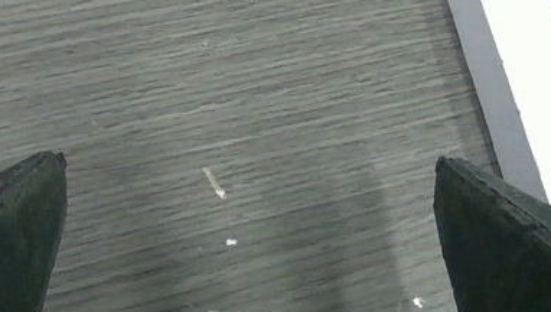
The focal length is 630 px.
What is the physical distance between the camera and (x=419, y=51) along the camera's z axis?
0.203 meters

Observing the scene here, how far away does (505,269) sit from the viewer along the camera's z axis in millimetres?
112

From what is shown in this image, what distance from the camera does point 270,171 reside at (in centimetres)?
18.6

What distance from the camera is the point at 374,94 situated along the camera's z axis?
19.7 cm

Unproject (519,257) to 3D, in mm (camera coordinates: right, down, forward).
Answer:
(40, 16, 105)

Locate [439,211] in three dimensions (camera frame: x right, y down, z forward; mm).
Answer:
(39, 13, 150)

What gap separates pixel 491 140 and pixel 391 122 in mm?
32

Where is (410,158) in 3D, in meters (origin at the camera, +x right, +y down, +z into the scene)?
(0.041, 0.000, 0.192)

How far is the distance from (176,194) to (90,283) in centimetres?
3.3

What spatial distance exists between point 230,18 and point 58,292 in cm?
9.6

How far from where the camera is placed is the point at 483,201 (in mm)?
122

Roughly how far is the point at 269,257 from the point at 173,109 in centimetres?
5.2

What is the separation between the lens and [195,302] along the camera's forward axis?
173mm

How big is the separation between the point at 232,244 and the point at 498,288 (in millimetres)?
82

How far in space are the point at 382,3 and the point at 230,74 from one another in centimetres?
5.8

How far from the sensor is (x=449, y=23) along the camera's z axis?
0.683 ft

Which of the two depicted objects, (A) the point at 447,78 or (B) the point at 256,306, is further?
(A) the point at 447,78

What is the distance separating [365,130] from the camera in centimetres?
19.3

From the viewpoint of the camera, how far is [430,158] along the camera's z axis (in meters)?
0.193
